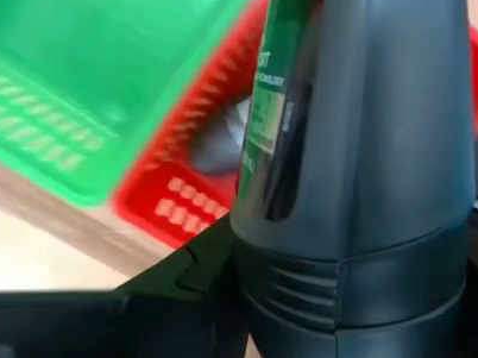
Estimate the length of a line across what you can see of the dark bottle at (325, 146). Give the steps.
True size ≈ 3.9 cm
Opposite edges: (244, 146), (471, 146)
Apparent size = 471 - 244 = 227 px
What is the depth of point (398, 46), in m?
0.06
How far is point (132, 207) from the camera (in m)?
0.15
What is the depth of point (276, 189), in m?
0.06
